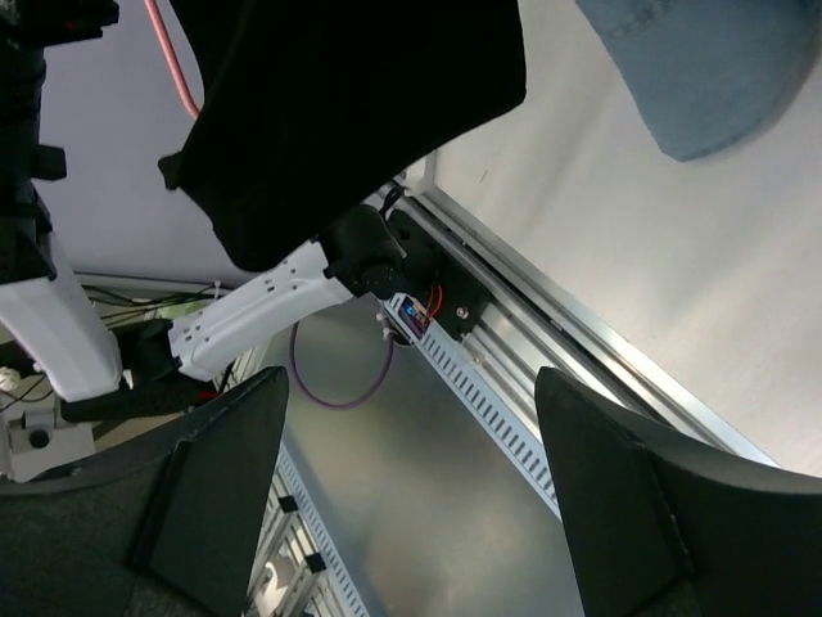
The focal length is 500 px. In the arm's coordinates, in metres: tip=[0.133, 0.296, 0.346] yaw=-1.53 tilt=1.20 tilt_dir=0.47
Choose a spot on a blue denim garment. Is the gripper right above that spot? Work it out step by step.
Blue denim garment: pixel (712, 70)
Where the gripper would land: (740, 378)
Gap right in the image: about 0.028 m (as if seen from straight overhead; perspective puts the point's pixel left of the landing spot)
Gap up in the image: about 0.190 m
Image right, in the arm's axes = (cos(yaw), sin(yaw)) = (cos(-1.53), sin(-1.53)) = (0.041, -0.999)
Image up, in the arm's axes = (-sin(yaw), cos(yaw)) = (0.999, 0.041)
Move = gap right * image right + gap up * image up = 0.028 * (0.041, -0.999) + 0.190 * (0.999, 0.041) = (0.191, -0.020) m
Target = tip + move = (0.133, 0.296) + (0.191, -0.020) = (0.324, 0.276) m
Length of the move = sqrt(0.191^2 + (-0.020)^2) = 0.192 m
Lined up (within 0.02 m)? 0.192 >= 0.02, so no
